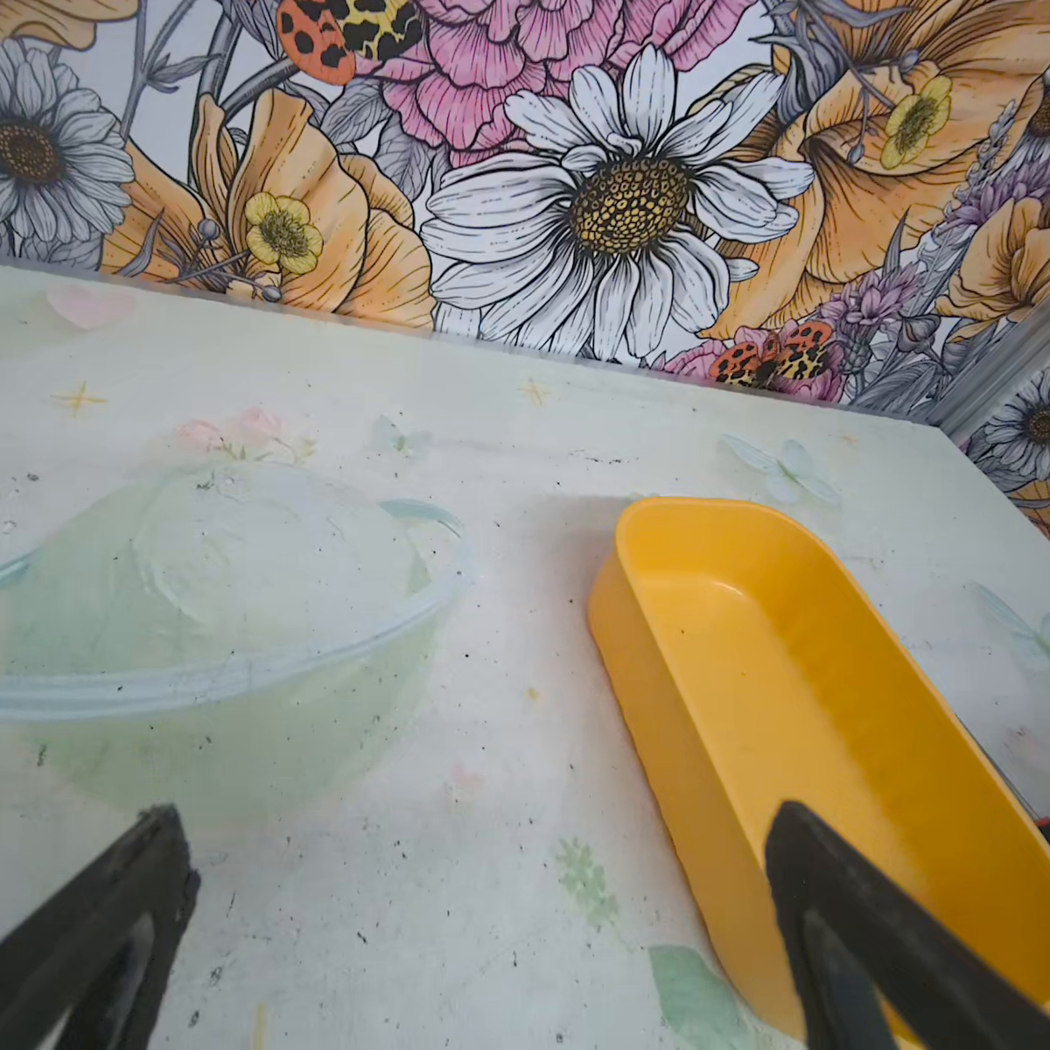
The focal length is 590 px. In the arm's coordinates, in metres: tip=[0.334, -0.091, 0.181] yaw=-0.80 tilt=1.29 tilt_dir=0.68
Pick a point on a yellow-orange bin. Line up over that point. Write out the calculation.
Yellow-orange bin: at (778, 702)
Going straight down, the gripper lands at: (337, 1026)
Gap right in the image ≈ 0.247 m
Gap up in the image ≈ 0.154 m
Image right, in the arm's axes = (cos(yaw), sin(yaw)) = (cos(-0.80), sin(-0.80)) = (0.697, -0.717)
Image up, in the arm's axes = (-sin(yaw), cos(yaw)) = (0.717, 0.697)
Move = gap right * image right + gap up * image up = 0.247 * (0.697, -0.717) + 0.154 * (0.717, 0.697) = (0.283, -0.070) m
New position = tip + move = (0.334, -0.091) + (0.283, -0.070) = (0.617, -0.161) m
Length of the move = sqrt(0.283^2 + (-0.070)^2) = 0.292 m
Lined up already (within 0.02 m)? 0.292 >= 0.02, so no
